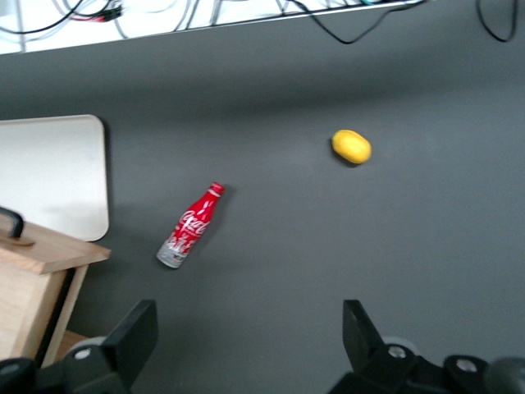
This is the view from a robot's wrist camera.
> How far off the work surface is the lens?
0.672 m
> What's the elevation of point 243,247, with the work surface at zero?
0.000 m
